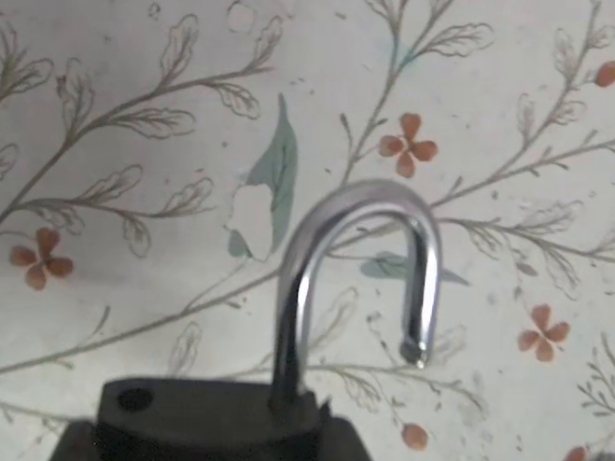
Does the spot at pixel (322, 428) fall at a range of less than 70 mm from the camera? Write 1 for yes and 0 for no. 0
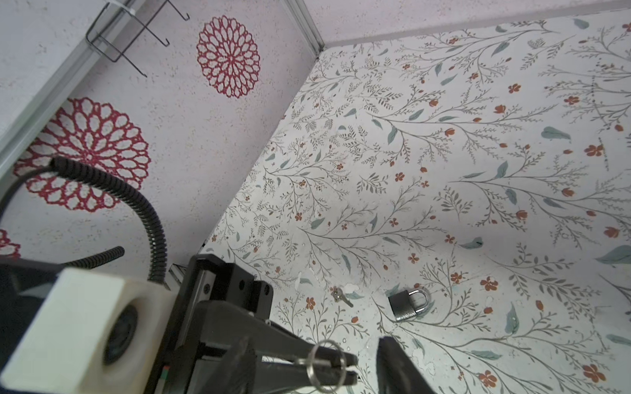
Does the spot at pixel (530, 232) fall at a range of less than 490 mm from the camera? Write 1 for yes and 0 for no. 1
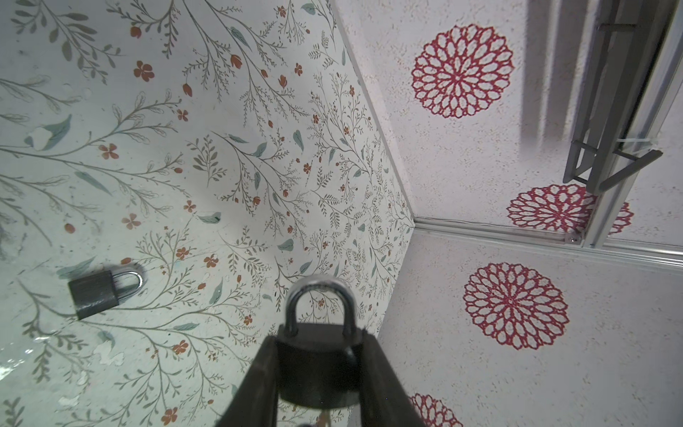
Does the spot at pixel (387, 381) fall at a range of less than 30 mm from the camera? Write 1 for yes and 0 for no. 0
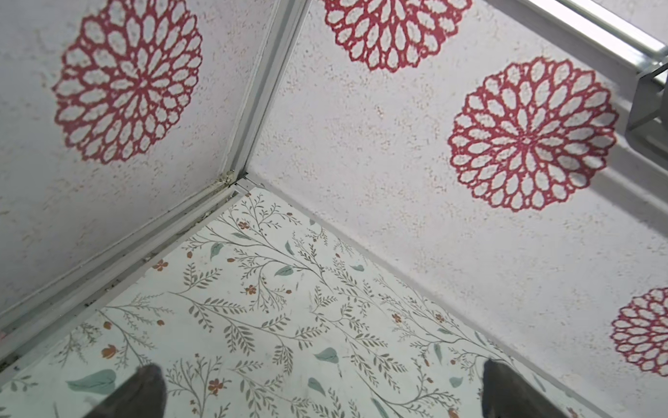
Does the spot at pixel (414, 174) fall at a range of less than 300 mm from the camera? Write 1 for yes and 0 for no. 0
